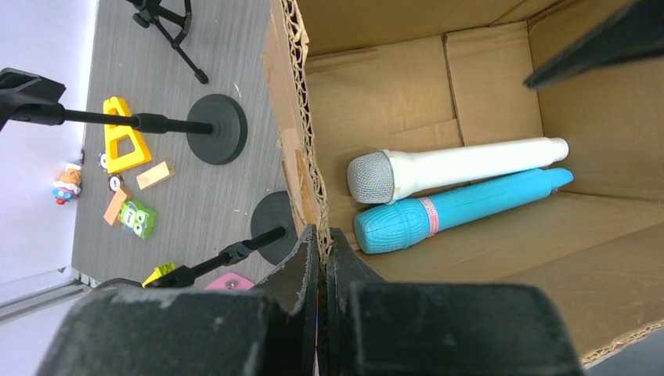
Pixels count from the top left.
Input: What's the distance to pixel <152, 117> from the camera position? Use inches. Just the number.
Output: 16.0
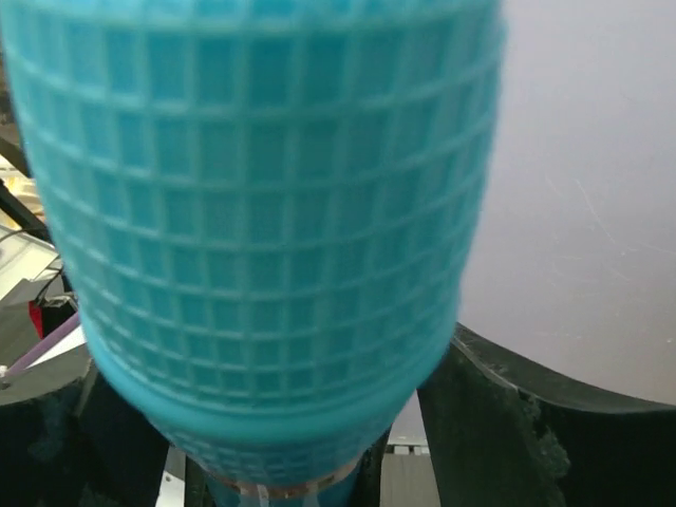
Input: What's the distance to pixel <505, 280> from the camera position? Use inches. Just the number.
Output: 24.6
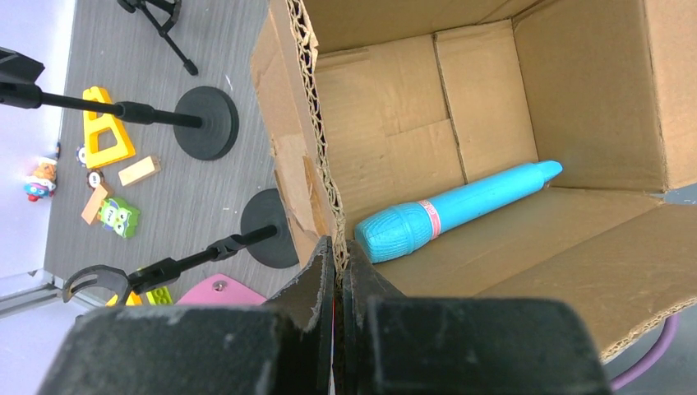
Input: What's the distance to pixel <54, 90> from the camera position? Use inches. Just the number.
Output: 24.3
